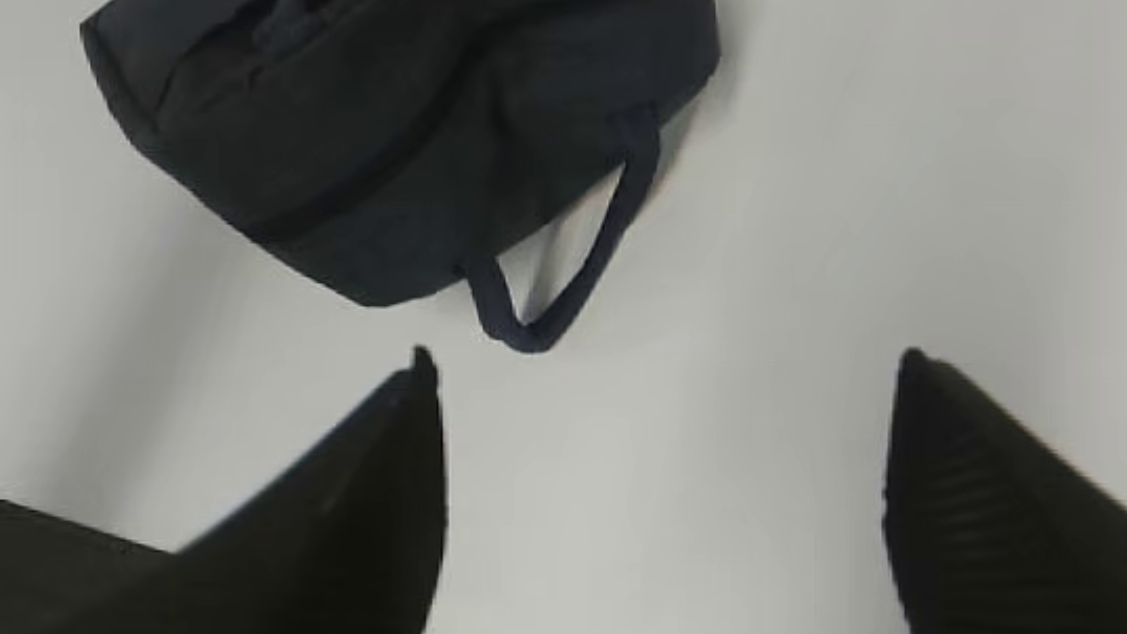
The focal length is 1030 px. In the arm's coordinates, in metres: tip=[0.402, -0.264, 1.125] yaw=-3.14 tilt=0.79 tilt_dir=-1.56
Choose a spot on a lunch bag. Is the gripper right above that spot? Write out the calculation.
Lunch bag: at (422, 30)
Spot straight below the gripper: (658, 565)
Gap right in the picture ≈ -0.082 m
Gap up in the picture ≈ 0.174 m
Picture right, in the arm's axes = (cos(yaw), sin(yaw)) = (cos(-3.14), sin(-3.14)) = (-1.000, -0.002)
Picture up, in the arm's axes = (-sin(yaw), cos(yaw)) = (0.002, -1.000)
Move = gap right · picture right + gap up · picture up = -0.082 · (-1.000, -0.002) + 0.174 · (0.002, -1.000) = (0.082, -0.174) m
New position = tip + move = (0.402, -0.264) + (0.082, -0.174) = (0.484, -0.438) m
Length of the move = √(0.082² + (-0.174)²) = 0.192 m
Lined up (within 0.02 m)? 0.192 ≥ 0.02, so no
